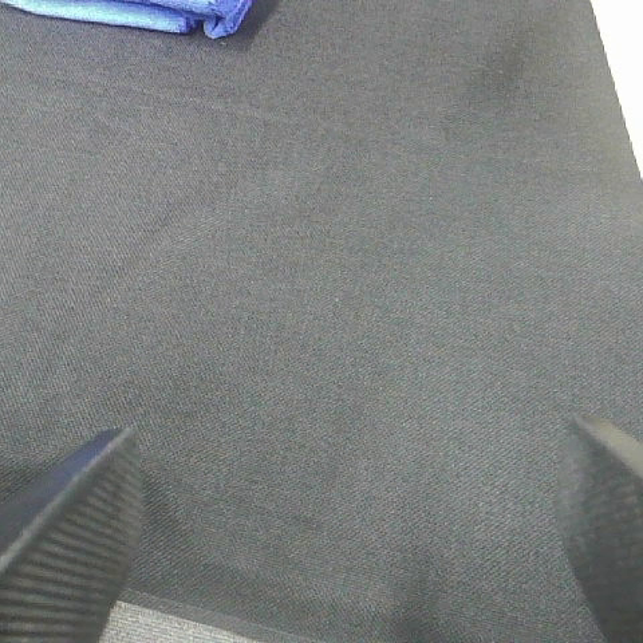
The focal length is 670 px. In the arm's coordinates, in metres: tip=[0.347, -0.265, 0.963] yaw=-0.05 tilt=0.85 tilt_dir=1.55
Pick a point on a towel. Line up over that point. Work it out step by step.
Towel: pixel (165, 20)
Going straight down, the gripper lands at: (346, 580)
Offset right in the picture: about -0.117 m
Offset up in the picture: about 0.344 m
Picture right, in the arm's axes = (cos(yaw), sin(yaw)) = (cos(-0.05), sin(-0.05)) = (0.999, -0.050)
Picture up, in the arm's axes = (-sin(yaw), cos(yaw)) = (0.050, 0.999)
Move = offset right * picture right + offset up * picture up = -0.117 * (0.999, -0.050) + 0.344 * (0.050, 0.999) = (-0.100, 0.350) m
Goal = tip + move = (0.347, -0.265) + (-0.100, 0.350) = (0.247, 0.085) m
Length of the move = sqrt((-0.100)^2 + 0.350^2) = 0.364 m
Lined up before moving (within 0.02 m)? 0.364 >= 0.02, so no
